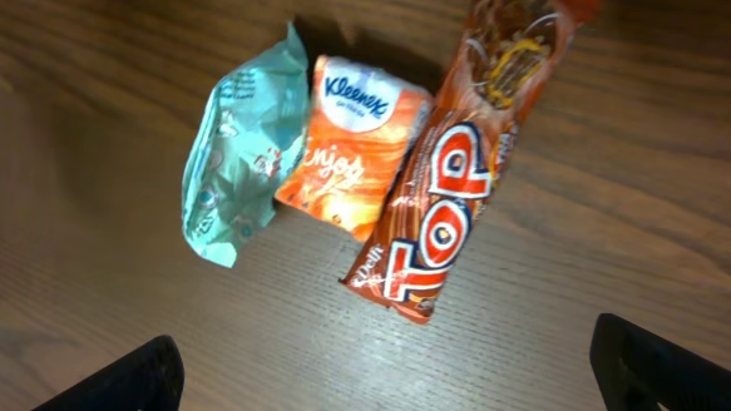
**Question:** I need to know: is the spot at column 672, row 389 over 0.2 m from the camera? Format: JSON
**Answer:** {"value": false}

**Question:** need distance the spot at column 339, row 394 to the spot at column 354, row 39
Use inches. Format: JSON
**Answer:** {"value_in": 8.0}

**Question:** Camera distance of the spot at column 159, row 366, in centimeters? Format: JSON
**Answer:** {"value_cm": 8.3}

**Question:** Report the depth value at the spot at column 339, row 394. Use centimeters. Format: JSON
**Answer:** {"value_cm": 24.8}

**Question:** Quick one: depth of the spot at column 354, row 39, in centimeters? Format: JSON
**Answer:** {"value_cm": 20.1}

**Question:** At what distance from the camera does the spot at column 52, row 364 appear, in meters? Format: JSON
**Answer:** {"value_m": 0.336}

